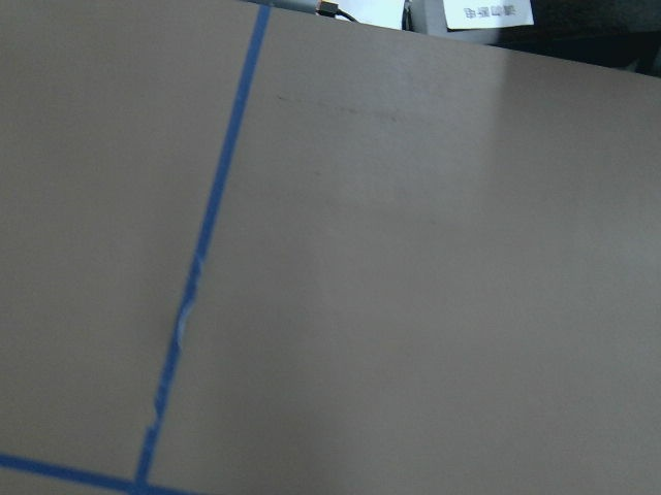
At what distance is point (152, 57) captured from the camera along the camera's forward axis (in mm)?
394

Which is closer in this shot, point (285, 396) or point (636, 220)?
point (285, 396)

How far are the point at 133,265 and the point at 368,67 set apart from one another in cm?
24.8

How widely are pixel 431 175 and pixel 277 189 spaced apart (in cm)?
12.4

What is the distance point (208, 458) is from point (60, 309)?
16.0 cm

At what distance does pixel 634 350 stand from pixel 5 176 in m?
0.513

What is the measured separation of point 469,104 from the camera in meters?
0.394

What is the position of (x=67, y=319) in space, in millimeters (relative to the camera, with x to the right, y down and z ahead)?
(-202, 56, 365)

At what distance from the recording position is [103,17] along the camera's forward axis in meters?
0.397

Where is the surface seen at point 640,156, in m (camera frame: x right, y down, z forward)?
(0.254, -0.074, 0.391)

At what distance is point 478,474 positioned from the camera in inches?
14.00

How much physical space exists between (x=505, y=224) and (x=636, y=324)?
0.127m

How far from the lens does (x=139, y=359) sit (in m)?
0.362

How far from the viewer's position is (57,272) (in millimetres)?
369

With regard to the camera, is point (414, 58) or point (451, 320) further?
point (414, 58)

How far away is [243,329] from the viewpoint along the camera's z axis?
1.201 feet

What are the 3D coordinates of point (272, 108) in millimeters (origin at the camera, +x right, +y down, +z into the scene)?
(-49, -112, 390)

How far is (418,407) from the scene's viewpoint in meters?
0.361

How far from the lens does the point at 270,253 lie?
0.375 metres

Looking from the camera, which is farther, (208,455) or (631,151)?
(631,151)

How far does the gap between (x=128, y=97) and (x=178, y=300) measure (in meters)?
0.171
